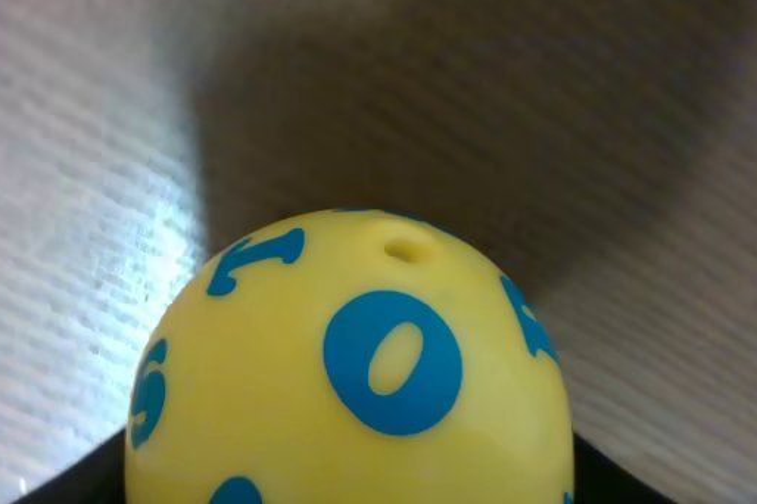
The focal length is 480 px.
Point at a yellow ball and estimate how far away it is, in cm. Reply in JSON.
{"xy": [352, 380], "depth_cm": 5.8}
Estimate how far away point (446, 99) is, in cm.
9.0
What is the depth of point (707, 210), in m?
0.099
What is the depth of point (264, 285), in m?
0.065
